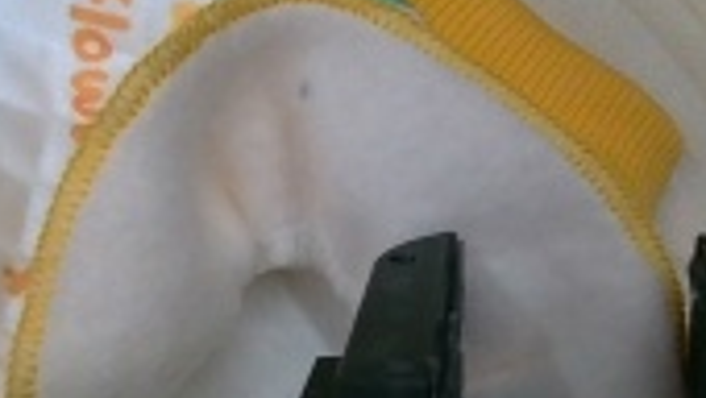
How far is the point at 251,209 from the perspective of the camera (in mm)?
102

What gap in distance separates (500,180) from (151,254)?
0.122ft

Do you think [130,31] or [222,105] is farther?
[130,31]

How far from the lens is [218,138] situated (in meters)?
0.098

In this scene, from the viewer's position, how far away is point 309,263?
4.21 inches

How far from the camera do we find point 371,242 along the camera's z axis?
98 mm

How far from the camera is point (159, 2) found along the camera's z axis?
0.129m

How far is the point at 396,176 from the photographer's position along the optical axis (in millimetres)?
94

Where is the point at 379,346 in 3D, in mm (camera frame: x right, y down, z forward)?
(2, 12, 75)

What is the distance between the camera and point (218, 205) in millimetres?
101

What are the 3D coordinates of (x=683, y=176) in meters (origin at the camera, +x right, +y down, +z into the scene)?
(0.054, -0.004, 0.142)

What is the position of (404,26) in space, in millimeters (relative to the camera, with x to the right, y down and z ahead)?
(6, -17, 91)

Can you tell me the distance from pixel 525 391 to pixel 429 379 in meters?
0.023

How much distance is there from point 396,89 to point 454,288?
0.021m

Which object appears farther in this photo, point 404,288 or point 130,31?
point 130,31

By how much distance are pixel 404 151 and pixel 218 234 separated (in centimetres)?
2.3

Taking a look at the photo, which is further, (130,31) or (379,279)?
(130,31)

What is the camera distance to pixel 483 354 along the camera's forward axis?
0.300 feet

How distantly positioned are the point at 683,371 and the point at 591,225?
19mm

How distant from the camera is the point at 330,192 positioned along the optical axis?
0.098 m
